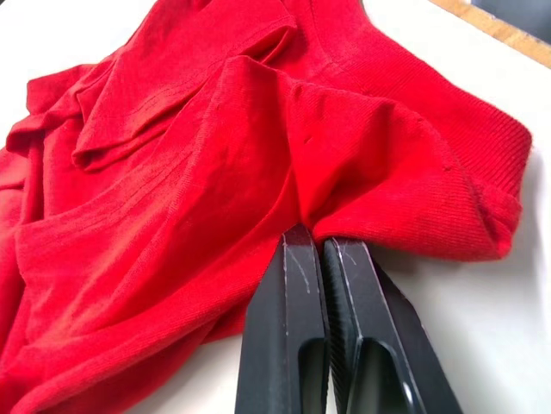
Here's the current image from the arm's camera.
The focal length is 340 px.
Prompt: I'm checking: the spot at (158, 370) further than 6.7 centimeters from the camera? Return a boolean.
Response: true

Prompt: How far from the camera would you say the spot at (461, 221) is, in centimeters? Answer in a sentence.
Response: The range from the camera to the spot at (461, 221) is 6.9 centimeters.

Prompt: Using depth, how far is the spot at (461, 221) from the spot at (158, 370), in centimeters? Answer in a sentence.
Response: The actual distance between the spot at (461, 221) and the spot at (158, 370) is close to 9.2 centimeters.

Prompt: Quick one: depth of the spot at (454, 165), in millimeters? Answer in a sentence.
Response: From the lens, the spot at (454, 165) is about 77 millimeters away.

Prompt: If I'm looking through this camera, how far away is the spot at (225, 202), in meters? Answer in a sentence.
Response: The z-distance from the camera to the spot at (225, 202) is 0.103 meters.

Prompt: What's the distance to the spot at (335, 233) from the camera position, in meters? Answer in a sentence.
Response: Measured from the camera, the spot at (335, 233) is 0.078 meters away.

